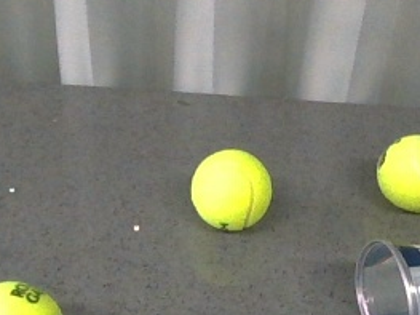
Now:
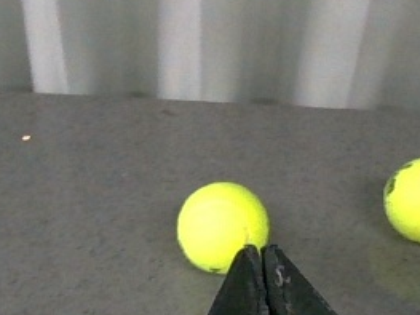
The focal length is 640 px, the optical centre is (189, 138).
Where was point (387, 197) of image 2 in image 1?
[379, 169]
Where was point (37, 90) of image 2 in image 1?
[65, 82]
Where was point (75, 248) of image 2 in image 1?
[99, 209]
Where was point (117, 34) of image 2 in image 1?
[138, 32]
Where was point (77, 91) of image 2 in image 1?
[101, 84]
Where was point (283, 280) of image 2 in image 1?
on the gripper
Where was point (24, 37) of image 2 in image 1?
[54, 34]
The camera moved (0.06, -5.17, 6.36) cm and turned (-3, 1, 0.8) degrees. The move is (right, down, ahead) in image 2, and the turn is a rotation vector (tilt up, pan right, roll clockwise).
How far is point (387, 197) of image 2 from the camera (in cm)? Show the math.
Match in image 1: (379, 169)
Lens distortion: small
Corrected for the turn = (379, 169) rotated by (3, -1, -0.8) degrees = (367, 133)
Parallax in y = 133 - 197 = -64 px
Pixels from centre = 133 - 138 = -5 px
Depth = (focal length · move down - pixels from centre · move ahead) / parallax = (640 · (-5.17) - (-5) · 6.36) / (-64) = (-3308.8 - (-31.8)) / (-64) = -3277 / (-64) = 51.2 cm
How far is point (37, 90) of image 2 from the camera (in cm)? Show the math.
Match in image 1: (65, 82)
Lens distortion: small
Corrected for the turn = (65, 82) rotated by (3, -1, -0.8) degrees = (52, 50)
Parallax in y = 50 - 90 = -40 px
Pixels from centre = 50 - 138 = -88 px
Depth = (focal length · move down - pixels from centre · move ahead) / parallax = (640 · (-5.17) - (-88) · 6.36) / (-40) = (-3308.8 - (-559.68)) / (-40) = -2749.12 / (-40) = 68.7 cm
